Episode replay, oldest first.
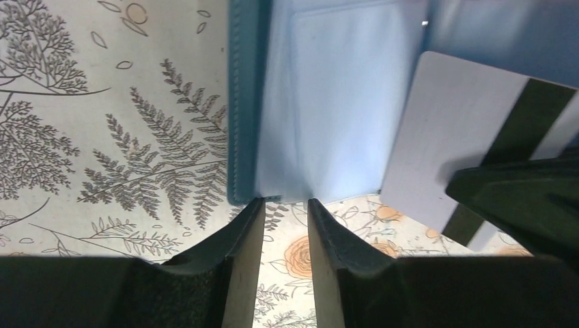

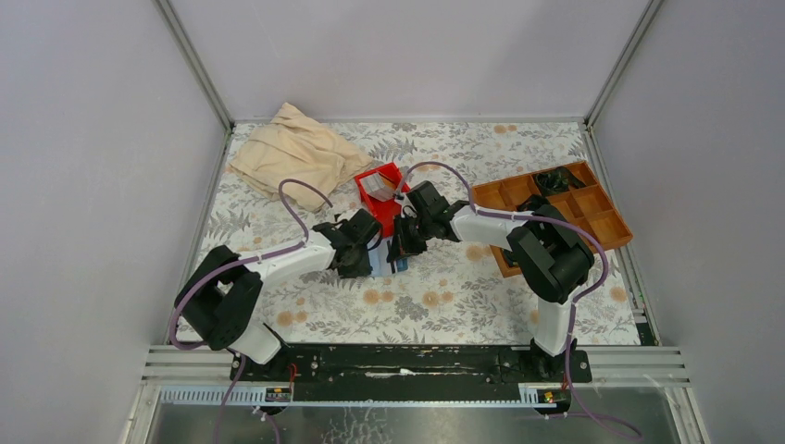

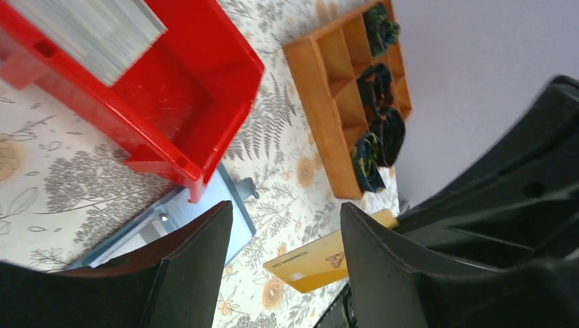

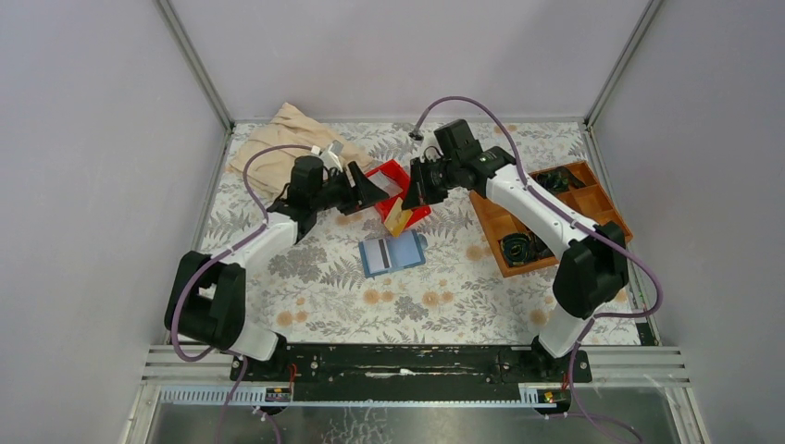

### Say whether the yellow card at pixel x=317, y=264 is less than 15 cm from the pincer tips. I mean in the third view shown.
Yep.

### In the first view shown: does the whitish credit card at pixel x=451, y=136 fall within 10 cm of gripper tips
Yep.

